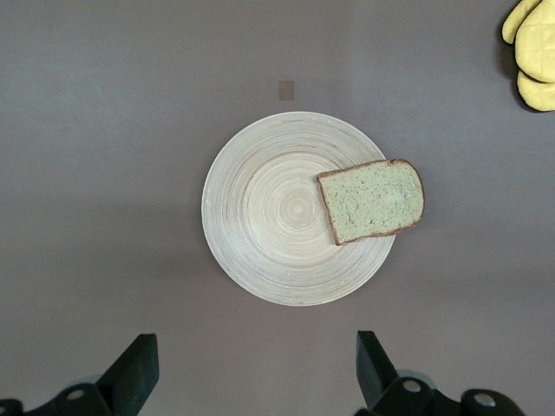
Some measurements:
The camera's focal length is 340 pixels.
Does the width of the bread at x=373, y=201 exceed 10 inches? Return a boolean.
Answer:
False
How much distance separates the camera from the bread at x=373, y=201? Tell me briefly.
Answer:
The bread at x=373, y=201 is at a depth of 19.3 inches.
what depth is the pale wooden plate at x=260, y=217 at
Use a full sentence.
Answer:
The distance from the camera to the pale wooden plate at x=260, y=217 comes out to 21.4 inches.
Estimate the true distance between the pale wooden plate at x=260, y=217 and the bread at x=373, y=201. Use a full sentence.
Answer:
The distance separating the pale wooden plate at x=260, y=217 and the bread at x=373, y=201 is roughly 7.0 inches.
